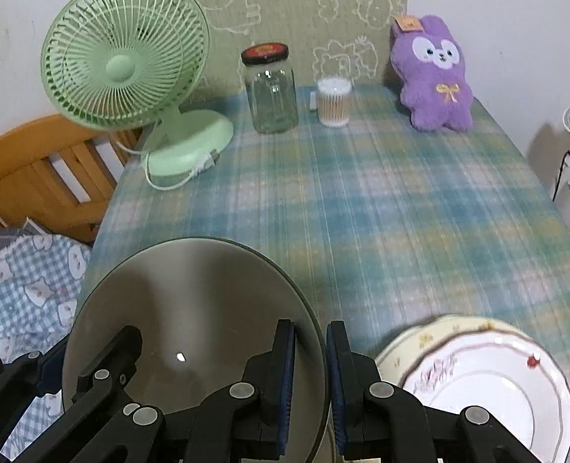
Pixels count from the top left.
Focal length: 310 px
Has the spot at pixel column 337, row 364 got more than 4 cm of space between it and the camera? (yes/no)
Yes.
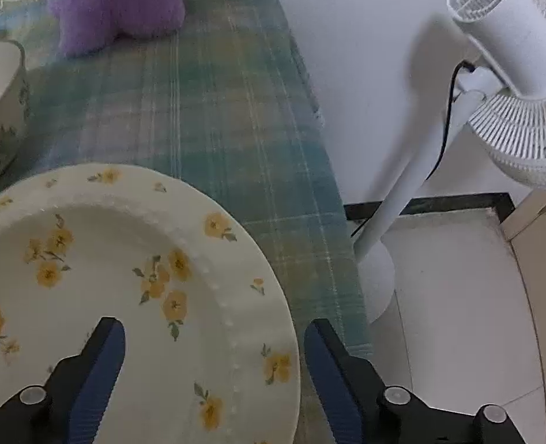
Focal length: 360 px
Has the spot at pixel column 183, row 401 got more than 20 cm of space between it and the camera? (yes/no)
No.
